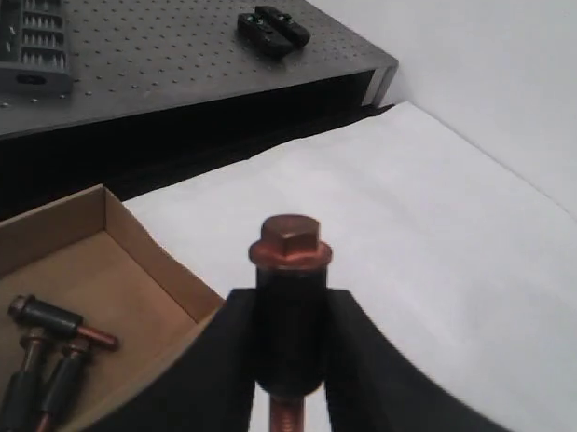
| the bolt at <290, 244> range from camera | 10.1 cm |
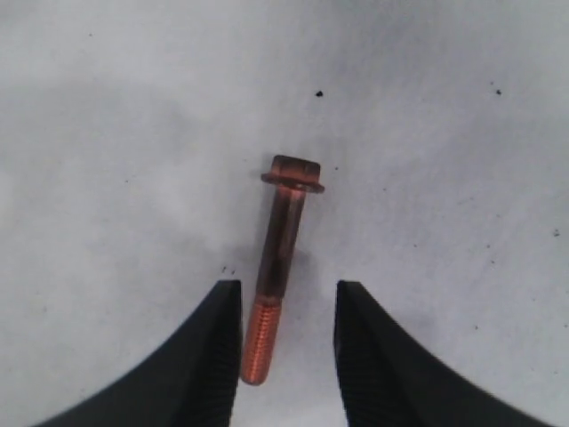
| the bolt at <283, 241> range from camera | 14.2 cm |
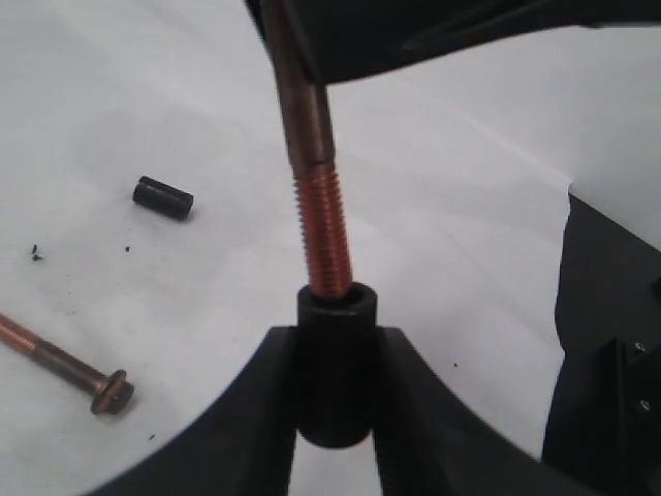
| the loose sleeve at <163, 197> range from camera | 32.7 cm |
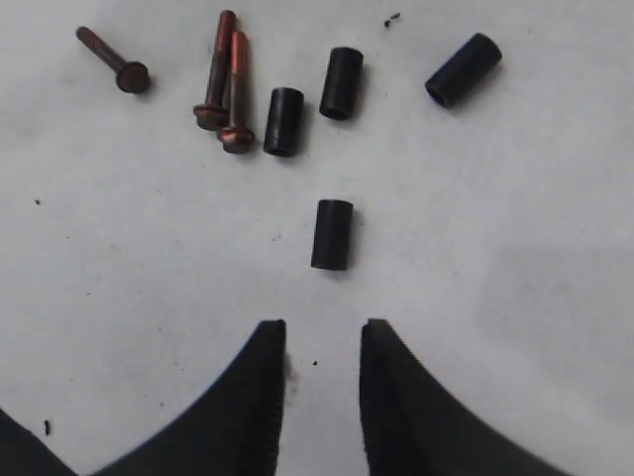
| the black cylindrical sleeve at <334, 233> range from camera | 23.7 cm |
